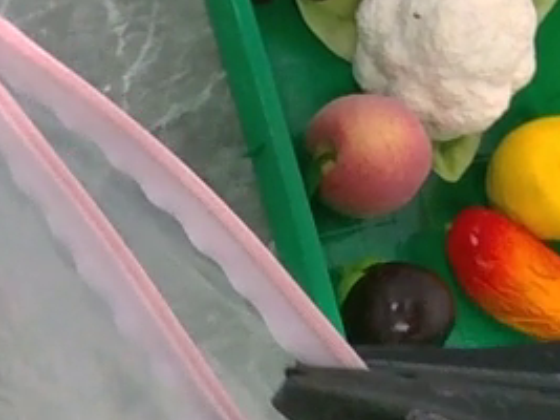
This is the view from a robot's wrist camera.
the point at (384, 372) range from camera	7.3 inches
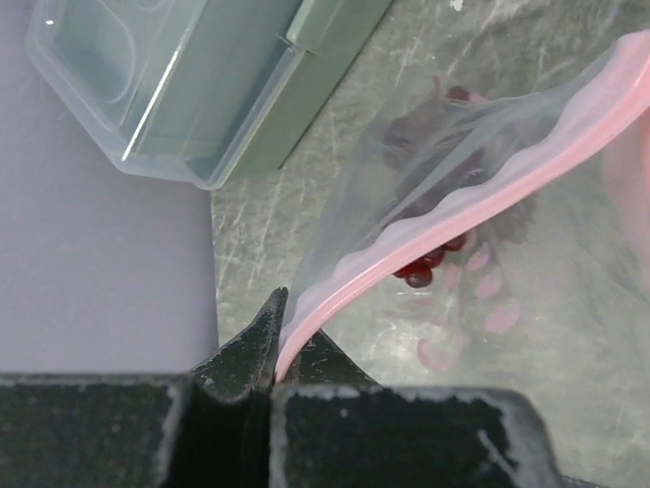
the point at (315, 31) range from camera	13.8 inches
